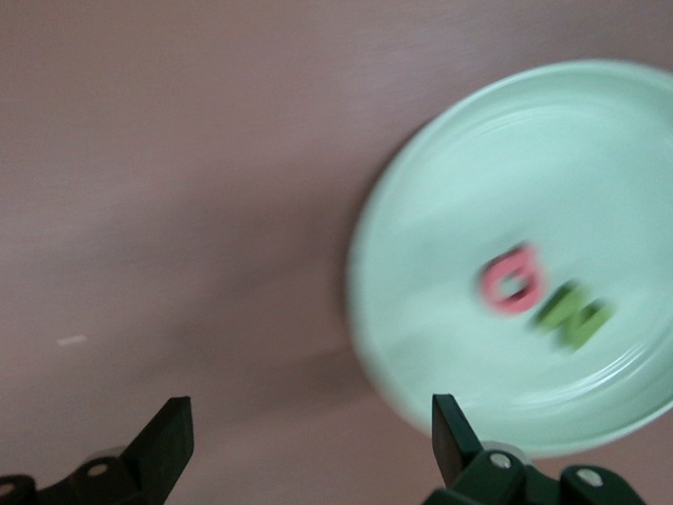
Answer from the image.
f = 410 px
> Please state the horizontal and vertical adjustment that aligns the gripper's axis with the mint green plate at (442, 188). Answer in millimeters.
62mm to the right; 87mm up
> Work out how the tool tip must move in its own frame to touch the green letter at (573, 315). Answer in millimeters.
136mm to the right; 21mm up; 53mm forward
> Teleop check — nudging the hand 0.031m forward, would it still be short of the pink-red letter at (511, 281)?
yep
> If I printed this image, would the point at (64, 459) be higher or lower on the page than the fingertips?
lower
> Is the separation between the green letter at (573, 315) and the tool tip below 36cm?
yep
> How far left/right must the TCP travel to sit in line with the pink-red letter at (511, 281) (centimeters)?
10.2cm to the right
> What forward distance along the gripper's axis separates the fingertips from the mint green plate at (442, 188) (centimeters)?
4.8cm
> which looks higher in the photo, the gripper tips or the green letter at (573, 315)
the green letter at (573, 315)
